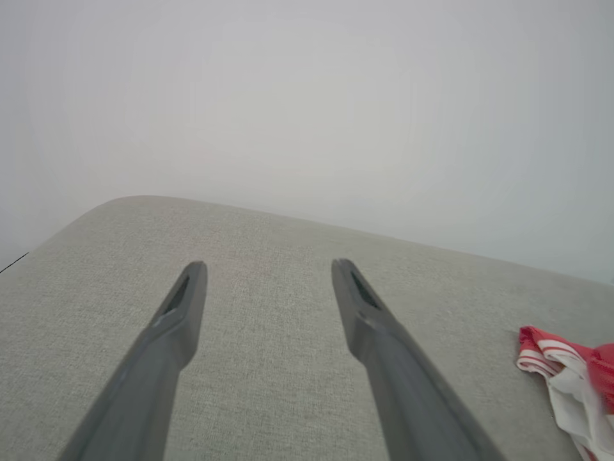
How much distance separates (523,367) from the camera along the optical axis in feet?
0.902

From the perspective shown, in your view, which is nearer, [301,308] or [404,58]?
[301,308]

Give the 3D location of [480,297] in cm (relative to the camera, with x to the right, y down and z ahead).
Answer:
(17.5, 6.8, 34.3)

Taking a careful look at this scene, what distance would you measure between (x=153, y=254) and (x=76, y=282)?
2.90 inches

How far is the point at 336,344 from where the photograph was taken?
0.844ft

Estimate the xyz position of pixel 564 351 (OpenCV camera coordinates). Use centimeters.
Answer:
(20.4, 9.6, 27.0)

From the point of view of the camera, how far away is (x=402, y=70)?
1.336 feet

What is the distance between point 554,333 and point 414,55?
34.0 cm

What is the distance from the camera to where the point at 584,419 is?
242 mm

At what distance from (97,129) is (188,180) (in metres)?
0.161

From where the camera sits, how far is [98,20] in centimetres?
37.5

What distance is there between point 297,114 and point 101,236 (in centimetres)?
29.6

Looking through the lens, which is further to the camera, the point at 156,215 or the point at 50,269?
the point at 156,215

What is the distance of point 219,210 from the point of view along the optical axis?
0.410 meters

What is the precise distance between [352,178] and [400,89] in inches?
5.23

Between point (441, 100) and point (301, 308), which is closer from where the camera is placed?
point (301, 308)

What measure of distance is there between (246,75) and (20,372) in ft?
1.308

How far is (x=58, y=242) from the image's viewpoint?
0.976 feet

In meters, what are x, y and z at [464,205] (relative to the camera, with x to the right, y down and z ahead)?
(0.233, -0.039, 0.498)

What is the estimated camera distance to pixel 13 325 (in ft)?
0.683

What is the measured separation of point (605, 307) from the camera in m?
0.379
